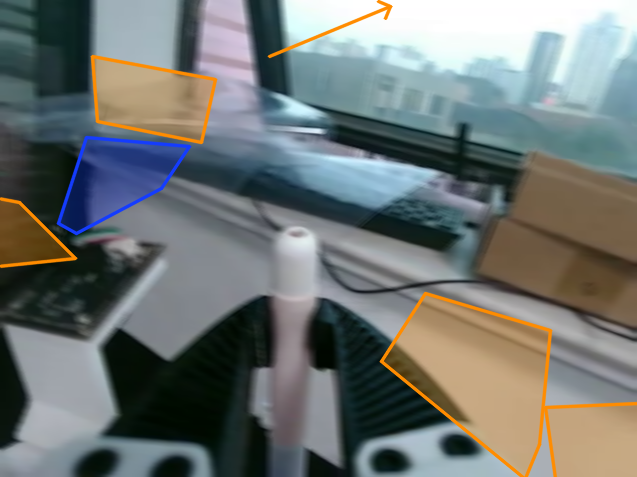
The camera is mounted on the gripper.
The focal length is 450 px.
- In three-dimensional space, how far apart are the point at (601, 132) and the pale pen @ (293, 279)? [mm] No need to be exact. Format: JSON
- {"value_mm": 631}
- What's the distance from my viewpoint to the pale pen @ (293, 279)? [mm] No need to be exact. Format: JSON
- {"value_mm": 125}
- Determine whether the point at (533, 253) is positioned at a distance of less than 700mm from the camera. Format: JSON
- {"value": true}
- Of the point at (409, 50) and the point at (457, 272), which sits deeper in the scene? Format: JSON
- {"value": "point at (409, 50)"}
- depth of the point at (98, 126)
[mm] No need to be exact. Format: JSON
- {"value_mm": 509}
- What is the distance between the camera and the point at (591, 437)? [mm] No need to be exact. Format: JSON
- {"value_mm": 348}
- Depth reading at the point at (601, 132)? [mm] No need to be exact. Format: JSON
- {"value_mm": 607}
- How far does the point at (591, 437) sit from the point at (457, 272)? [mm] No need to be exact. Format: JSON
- {"value_mm": 161}
